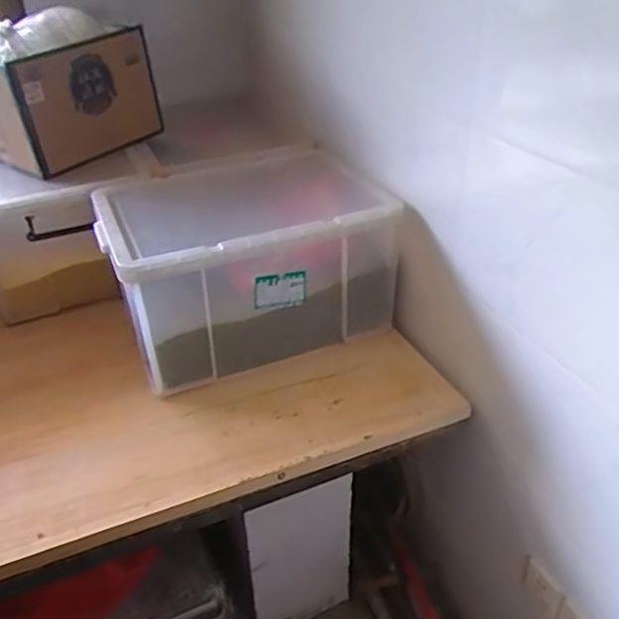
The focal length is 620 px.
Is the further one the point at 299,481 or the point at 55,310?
the point at 55,310

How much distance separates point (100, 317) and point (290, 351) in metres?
0.490

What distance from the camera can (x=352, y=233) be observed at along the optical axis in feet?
4.156

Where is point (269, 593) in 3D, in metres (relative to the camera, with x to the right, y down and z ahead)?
(-0.094, 0.665, 1.443)

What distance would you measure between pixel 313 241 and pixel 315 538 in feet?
2.295

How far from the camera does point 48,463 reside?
110.1 cm

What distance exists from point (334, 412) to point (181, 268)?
16.34 inches

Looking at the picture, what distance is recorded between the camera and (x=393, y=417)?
1.204 m

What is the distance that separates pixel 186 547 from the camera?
1500 mm

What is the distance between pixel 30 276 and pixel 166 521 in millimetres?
756

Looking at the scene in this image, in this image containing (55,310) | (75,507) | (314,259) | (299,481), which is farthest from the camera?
(55,310)

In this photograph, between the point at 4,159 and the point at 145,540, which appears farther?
the point at 4,159

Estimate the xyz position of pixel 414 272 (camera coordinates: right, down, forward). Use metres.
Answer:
(0.229, -0.082, 1.352)

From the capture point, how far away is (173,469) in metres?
1.086

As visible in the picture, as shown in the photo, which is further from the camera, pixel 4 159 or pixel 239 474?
pixel 4 159

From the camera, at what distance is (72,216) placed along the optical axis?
4.593 ft

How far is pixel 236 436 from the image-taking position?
1164 millimetres

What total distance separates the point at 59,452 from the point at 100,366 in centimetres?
25.4

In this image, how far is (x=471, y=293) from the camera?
50.49 inches

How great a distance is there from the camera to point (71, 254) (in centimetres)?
146.7

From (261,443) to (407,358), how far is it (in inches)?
17.12

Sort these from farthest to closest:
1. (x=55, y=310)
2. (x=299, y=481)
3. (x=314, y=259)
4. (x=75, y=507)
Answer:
1. (x=55, y=310)
2. (x=314, y=259)
3. (x=299, y=481)
4. (x=75, y=507)

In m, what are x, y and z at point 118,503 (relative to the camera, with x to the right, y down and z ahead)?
(-0.315, 0.320, 1.017)
